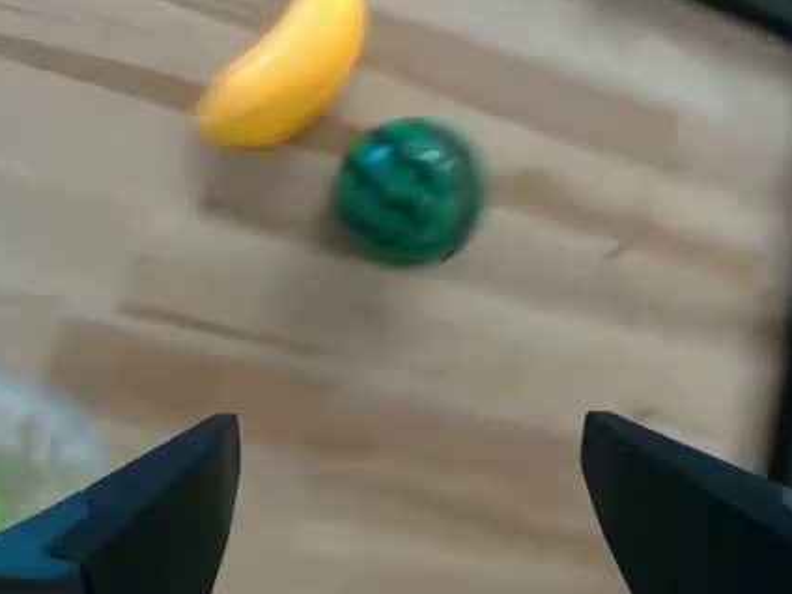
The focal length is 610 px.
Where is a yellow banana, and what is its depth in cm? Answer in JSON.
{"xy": [284, 71], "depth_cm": 24.3}
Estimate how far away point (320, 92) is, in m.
0.25
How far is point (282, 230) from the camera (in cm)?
27.5
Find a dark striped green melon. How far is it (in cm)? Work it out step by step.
Location: (404, 189)
Edge pixels: (376, 260), (444, 125)
Size in the image = √((444 − 376)² + (260 − 125)²) = 151 px
Physical size ≈ 6.3 cm
Distance from the camera = focal length × physical size ÷ size in the image = 610 × 6.3 ÷ 151 = 25.5 cm
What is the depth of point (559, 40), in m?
0.31
